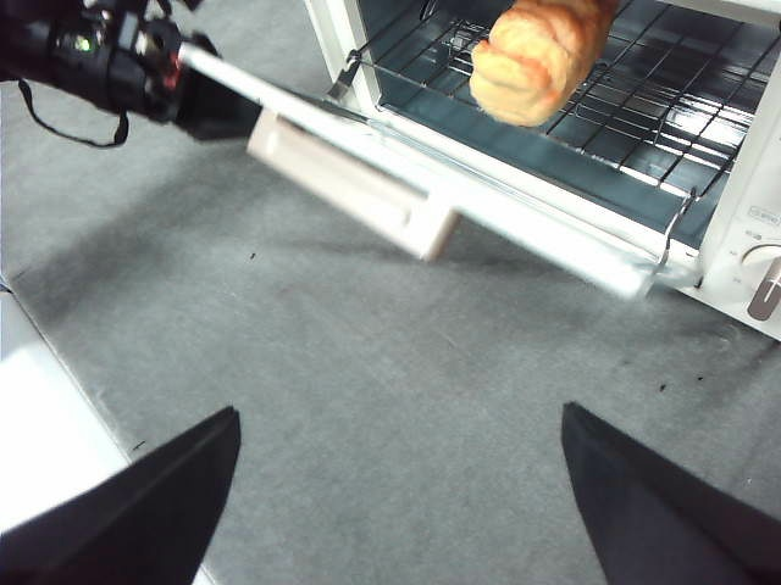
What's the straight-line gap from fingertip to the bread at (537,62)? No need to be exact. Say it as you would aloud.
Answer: twenty-six centimetres
